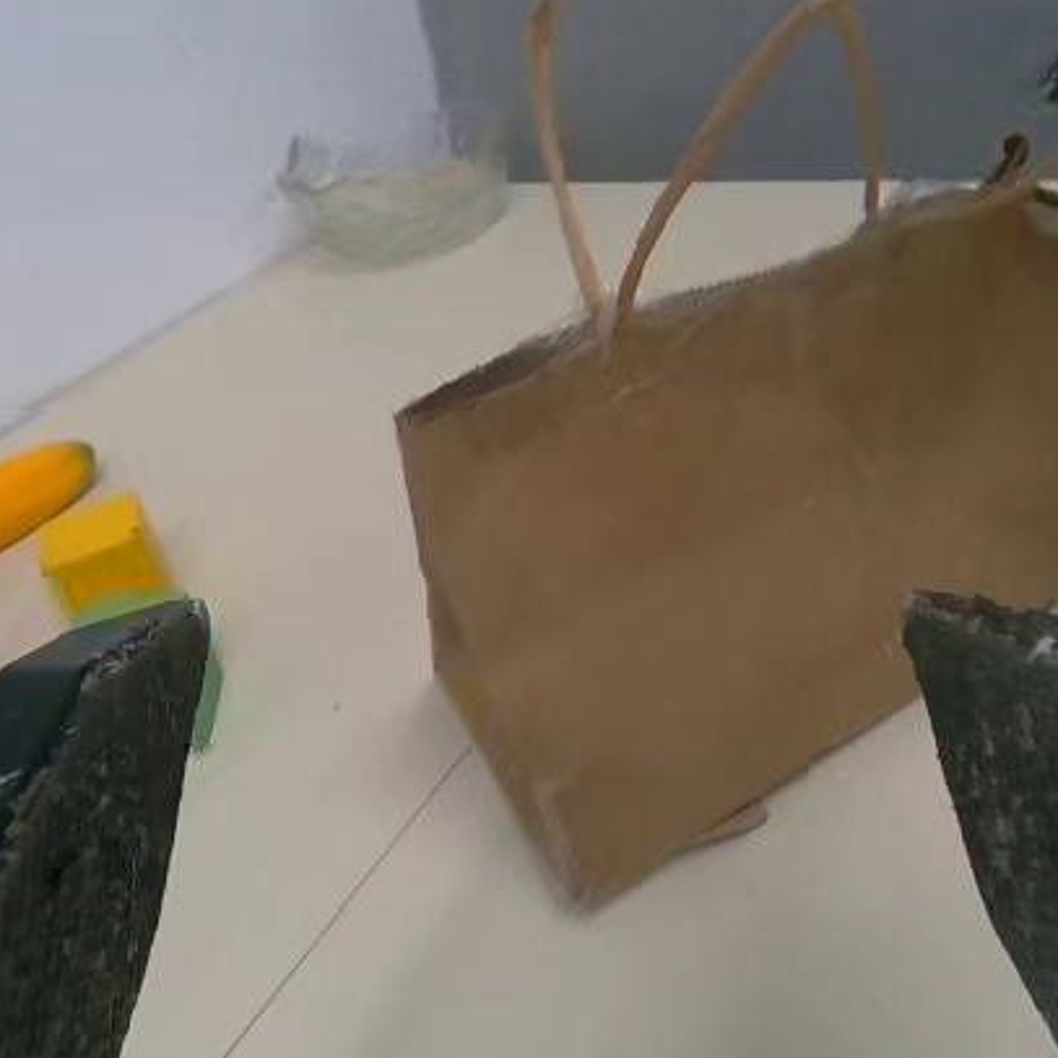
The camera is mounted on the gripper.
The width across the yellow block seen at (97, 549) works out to 4.4 centimetres.
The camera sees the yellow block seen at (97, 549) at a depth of 40.2 centimetres.
